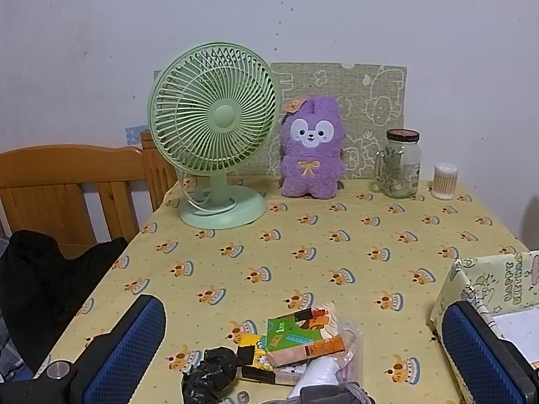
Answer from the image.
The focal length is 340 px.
To get the yellow patterned box at pixel (505, 291) to the purple plush, which way does it have to go in the frame: down or up? Answer: Up
is the purple plush narrow enough for a gripper opening of 300 millimeters? Write 1 for yes and 0 for no. Answer: 1
Would a robot that picked up the yellow patterned box at pixel (505, 291) and carried it to the purple plush need to move it farther from the camera or closer to the camera? Answer: Farther
For the purple plush to end up at the small cotton-swab cup, does it shift right or left? Answer: Right
Picture-wise, does getting the green desk fan to the yellow patterned box at pixel (505, 291) require moving it down or up? Answer: Down
In the photo, is the purple plush right or left of the green desk fan? Answer: Right
For the purple plush, the stationary target, which direction must the yellow patterned box at pixel (505, 291) be moved horizontally in the image? Answer: Left
Toward the small cotton-swab cup, does the yellow patterned box at pixel (505, 291) need to move up or down in the image? Answer: Up
